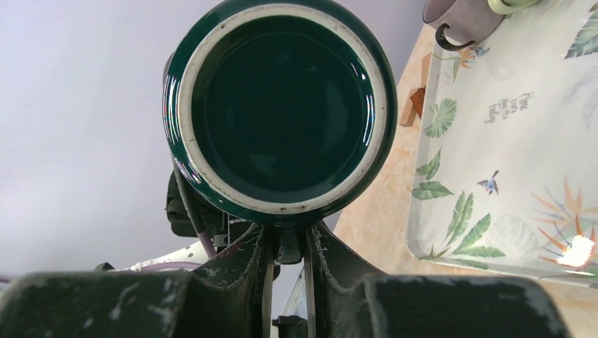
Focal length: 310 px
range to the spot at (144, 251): 0.706 m.
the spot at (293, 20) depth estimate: 0.094 m.
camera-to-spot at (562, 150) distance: 0.320 m.
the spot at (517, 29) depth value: 0.422 m.
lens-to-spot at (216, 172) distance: 0.099 m.
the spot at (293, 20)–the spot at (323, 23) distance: 0.009 m.
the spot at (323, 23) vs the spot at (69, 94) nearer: The spot at (323, 23).
